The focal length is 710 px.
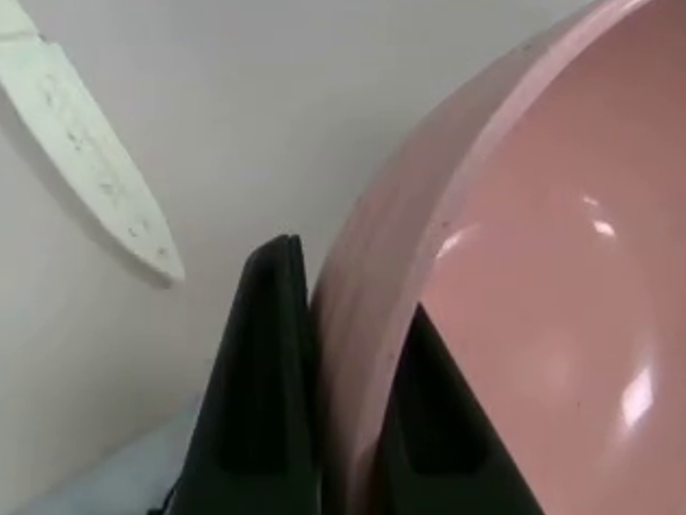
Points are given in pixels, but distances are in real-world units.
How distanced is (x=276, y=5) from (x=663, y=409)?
23.1 centimetres

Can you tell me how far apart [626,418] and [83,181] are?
0.614ft

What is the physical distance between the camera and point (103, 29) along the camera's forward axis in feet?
0.914

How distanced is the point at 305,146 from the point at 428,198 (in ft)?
0.698

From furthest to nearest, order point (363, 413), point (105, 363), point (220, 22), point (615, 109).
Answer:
point (220, 22)
point (105, 363)
point (615, 109)
point (363, 413)

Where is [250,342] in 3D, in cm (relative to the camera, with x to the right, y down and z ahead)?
(-1.3, 1.1, 9.5)

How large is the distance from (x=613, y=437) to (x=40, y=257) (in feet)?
0.608

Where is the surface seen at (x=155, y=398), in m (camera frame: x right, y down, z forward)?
(-0.064, 0.048, 0.231)

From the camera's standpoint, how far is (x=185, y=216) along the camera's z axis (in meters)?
0.261

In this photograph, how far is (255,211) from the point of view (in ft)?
0.892

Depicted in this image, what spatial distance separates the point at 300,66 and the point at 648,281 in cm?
18.7

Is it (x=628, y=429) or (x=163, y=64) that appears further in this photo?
(x=163, y=64)

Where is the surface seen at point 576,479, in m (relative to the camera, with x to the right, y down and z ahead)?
(0.052, 0.050, 0.161)

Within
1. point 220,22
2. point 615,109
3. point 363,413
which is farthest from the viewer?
point 220,22

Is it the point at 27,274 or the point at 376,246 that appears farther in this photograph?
the point at 27,274

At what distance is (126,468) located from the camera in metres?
0.219

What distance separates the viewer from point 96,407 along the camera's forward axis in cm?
22.3

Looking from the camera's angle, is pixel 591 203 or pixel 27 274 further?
pixel 27 274

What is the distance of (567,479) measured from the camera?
161 millimetres

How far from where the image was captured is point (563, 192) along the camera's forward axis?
6.20 inches

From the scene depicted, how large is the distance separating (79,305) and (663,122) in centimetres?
18.1

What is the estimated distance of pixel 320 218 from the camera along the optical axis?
28.1cm

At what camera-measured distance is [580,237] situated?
16.1cm
